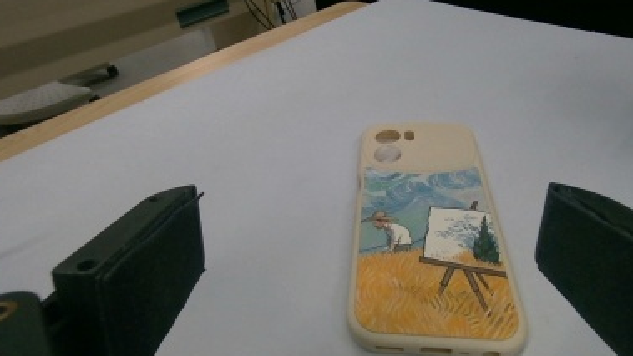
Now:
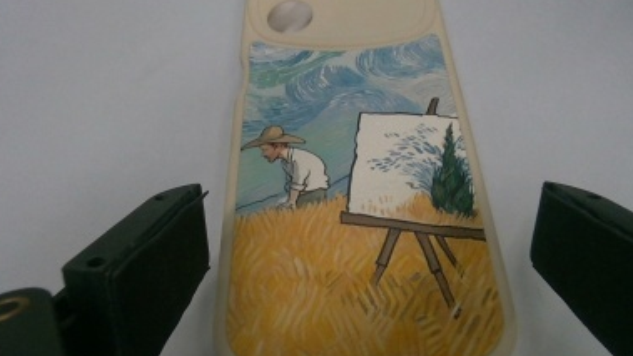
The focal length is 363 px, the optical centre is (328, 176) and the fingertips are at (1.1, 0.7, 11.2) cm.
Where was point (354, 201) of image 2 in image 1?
[427, 251]
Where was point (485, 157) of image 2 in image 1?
[508, 236]
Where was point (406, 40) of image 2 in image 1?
[457, 169]
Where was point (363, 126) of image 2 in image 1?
[432, 213]
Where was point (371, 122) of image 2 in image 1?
[437, 212]
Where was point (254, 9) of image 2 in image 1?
[366, 149]
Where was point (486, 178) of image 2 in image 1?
[509, 245]
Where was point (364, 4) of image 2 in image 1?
[432, 149]
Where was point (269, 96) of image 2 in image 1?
[376, 195]
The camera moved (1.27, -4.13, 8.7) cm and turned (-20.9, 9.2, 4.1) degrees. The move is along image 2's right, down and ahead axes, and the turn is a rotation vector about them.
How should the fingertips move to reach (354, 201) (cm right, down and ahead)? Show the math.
In image 1: (427, 251)
Lens distortion: small
With the camera's turn undone = (427, 251) rotated by (20.9, -9.2, -4.1) degrees = (366, 112)
Shift in y = 112 − 201 = -89 px
Pixels from centre = 112 − 176 = -64 px
Depth = (focal length × move down − pixels from centre × move ahead) / shift = (363 × (-4.13) − (-64) × 8.7) / (-89) = (-1499.19 − (-556.8)) / (-89) = -942.39 / (-89) = 10.6 cm
Right of the camera = (x − centre x) × depth / focal length = (354 − 328) × 10.6 / 363 = 0.8 cm
Down from the camera = (y − centre y) × depth / focal length = (201 − 176) × 10.6 / 363 = 0.7 cm
From the fingertips = (right, down, depth) − fingertips = (0.8, 0.7, 10.6) − (1.1, 0.7, 11.2) = (-0.3, 0.0, -0.6) cm
Between the fingers? yes
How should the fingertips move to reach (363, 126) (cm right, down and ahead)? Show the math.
In image 1: (432, 213)
Lens distortion: small
With the camera's turn undone = (432, 213) rotated by (20.9, -9.2, -4.1) degrees = (371, 73)
Shift in y = 73 − 126 = -53 px
Pixels from centre = 73 − 176 = -103 px
Depth = (focal length × move down − pixels from centre × move ahead) / shift = (363 × (-4.13) − (-103) × 8.7) / (-53) = (-1499.19 − (-896.1)) / (-53) = -603.09 / (-53) = 11.4 cm
Right of the camera = (x − centre x) × depth / focal length = (363 − 328) × 11.4 / 363 = 1.1 cm
Down from the camera = (y − centre y) × depth / focal length = (126 − 176) × 11.4 / 363 = -1.6 cm
From the fingertips = (right, down, depth) − fingertips = (1.1, -1.6, 11.4) − (1.1, 0.7, 11.2) = (0.0, -2.3, 0.2) cm
Between the fingers? no
